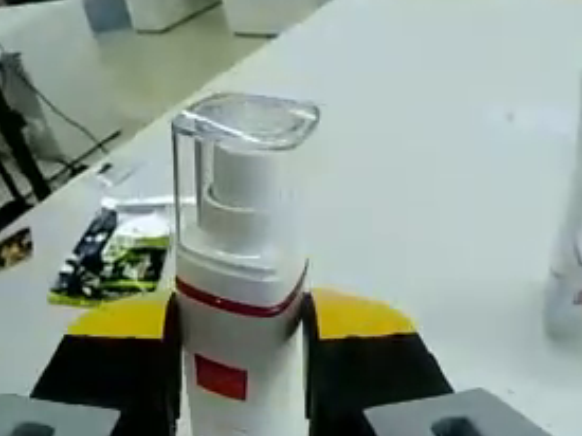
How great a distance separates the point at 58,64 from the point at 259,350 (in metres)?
2.058

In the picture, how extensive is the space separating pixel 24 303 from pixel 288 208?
402 millimetres

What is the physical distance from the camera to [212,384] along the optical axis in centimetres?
11.8

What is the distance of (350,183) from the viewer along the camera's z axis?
0.460 metres

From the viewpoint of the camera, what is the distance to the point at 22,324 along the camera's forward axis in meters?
0.363

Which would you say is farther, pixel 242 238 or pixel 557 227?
pixel 557 227

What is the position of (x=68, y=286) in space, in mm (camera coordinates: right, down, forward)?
(-210, 77, 397)

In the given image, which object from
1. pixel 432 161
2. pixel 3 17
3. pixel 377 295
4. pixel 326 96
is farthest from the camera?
pixel 3 17

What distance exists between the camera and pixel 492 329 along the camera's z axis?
304 mm

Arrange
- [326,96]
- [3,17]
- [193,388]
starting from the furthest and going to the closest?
[3,17], [326,96], [193,388]

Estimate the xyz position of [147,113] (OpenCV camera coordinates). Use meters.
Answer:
(-0.785, -0.556, 2.305)

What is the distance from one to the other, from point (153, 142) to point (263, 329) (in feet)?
1.754

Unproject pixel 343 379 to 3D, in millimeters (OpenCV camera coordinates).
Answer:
(10, 31, 81)

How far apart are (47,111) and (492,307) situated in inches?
78.88

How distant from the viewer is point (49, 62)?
1706 mm

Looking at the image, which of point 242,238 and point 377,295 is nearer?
point 242,238

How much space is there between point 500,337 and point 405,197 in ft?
0.581

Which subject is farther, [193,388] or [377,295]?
[377,295]

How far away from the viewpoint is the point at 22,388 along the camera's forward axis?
310 millimetres

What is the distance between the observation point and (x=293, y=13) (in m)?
2.670

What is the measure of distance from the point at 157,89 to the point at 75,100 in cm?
72.5

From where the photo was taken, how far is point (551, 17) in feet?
2.290

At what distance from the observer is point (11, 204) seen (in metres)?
1.598
